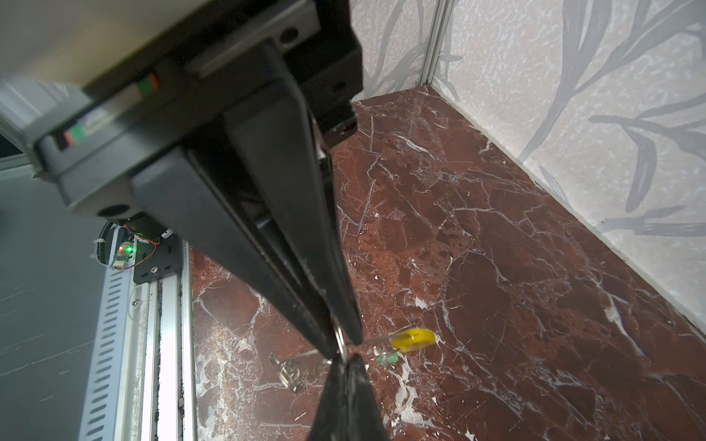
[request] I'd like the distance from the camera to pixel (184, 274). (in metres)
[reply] About 0.417 metres
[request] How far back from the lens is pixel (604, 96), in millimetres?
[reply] About 432 millimetres
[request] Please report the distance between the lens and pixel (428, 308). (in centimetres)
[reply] About 38.8 centimetres
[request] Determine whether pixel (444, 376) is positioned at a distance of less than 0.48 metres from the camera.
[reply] Yes
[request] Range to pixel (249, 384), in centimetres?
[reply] About 33.1 centimetres
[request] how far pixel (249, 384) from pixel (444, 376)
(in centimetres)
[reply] About 26.2 centimetres
